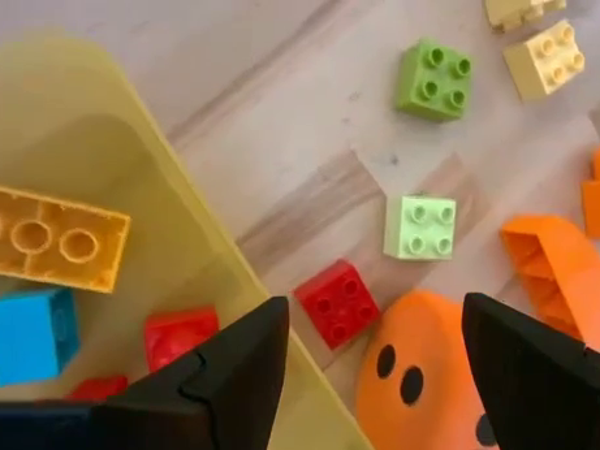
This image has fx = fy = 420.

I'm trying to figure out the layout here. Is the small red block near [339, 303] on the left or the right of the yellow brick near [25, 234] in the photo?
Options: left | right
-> right
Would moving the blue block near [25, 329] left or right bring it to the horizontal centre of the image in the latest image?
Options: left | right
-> right
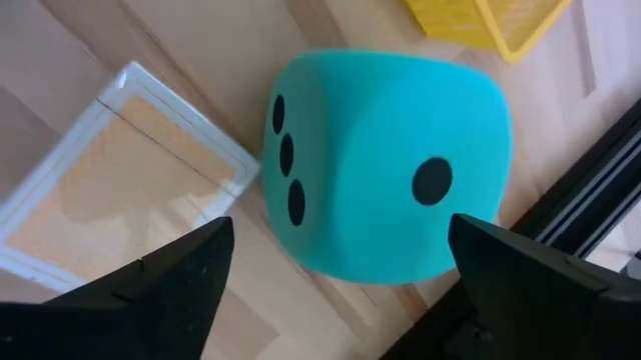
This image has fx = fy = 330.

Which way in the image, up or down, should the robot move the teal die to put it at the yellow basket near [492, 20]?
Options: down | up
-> up
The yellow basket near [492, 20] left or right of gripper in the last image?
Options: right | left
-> right
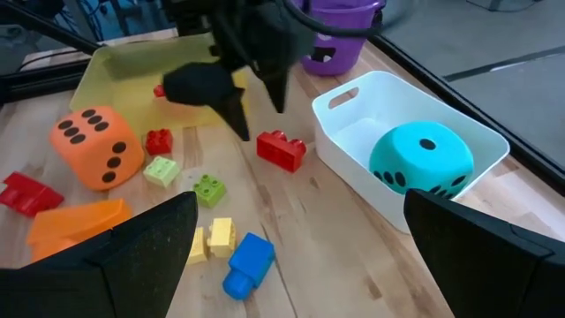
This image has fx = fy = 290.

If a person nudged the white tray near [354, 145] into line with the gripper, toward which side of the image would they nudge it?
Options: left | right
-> left
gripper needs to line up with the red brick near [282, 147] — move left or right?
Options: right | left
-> left
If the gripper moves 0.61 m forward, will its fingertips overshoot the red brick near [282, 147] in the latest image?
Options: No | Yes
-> Yes
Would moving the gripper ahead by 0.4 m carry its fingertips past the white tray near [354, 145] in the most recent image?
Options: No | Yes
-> Yes
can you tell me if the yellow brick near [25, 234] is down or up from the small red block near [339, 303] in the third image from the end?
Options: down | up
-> up
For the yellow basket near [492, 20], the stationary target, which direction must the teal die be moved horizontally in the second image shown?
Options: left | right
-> right
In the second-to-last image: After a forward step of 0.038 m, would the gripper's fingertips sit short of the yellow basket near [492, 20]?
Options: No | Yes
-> Yes
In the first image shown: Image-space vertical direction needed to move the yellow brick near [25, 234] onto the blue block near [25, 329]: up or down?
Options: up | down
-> down
